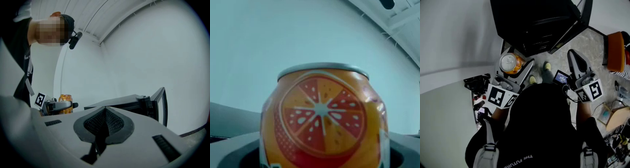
how far away is the point at (410, 67) from the camera in this shot
No need to be exact. Answer: I'd say 7 feet.
distance camera the point at (304, 50)
No need to be exact. Answer: The point at (304, 50) sits about 4 feet away.
For this image, determine the depth of the point at (275, 71). No need to be exact. Answer: Roughly 3 feet from the viewpoint.
Is the point at (358, 42) farther from the camera than the point at (404, 44), or is it the other way around? Answer: The point at (404, 44) is more distant.
does the point at (231, 61) exceed 4.7 feet in distance from the camera Answer: no
How far away from the viewer does the point at (380, 84) sit? No need to be exact. Answer: I'd estimate 5 feet.
